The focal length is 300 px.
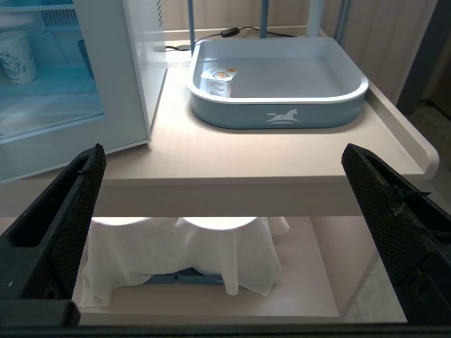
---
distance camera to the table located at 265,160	19.6 inches.
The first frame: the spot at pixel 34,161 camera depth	18.2 inches.
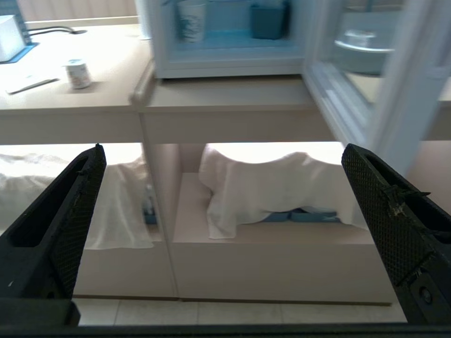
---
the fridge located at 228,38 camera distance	31.6 inches.
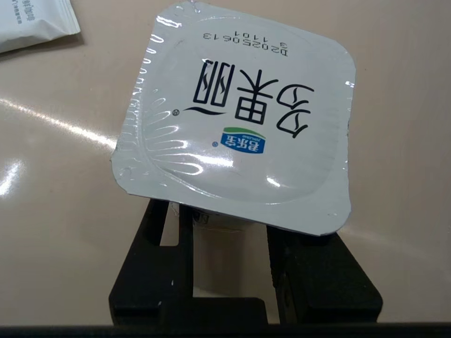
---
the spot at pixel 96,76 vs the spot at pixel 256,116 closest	The spot at pixel 256,116.
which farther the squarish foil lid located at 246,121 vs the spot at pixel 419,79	The spot at pixel 419,79.
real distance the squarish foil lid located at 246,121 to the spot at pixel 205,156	0.6 inches.
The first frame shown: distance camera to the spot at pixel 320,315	31.6 inches.
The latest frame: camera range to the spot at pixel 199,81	3.4 inches.
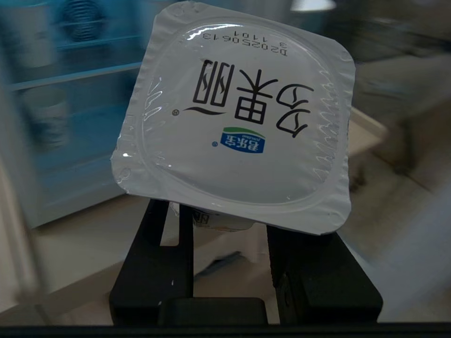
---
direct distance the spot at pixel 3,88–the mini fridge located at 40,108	6.8 inches.
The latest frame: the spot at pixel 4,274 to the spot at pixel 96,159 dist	8.7 inches.
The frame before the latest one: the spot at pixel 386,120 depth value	6.6 inches.
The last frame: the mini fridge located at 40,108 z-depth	18.6 inches.
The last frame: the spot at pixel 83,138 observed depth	21.9 inches.
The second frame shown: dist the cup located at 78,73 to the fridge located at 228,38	15.2 inches.
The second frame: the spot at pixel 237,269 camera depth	41.9 inches.
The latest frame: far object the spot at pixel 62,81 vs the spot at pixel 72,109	The spot at pixel 72,109.
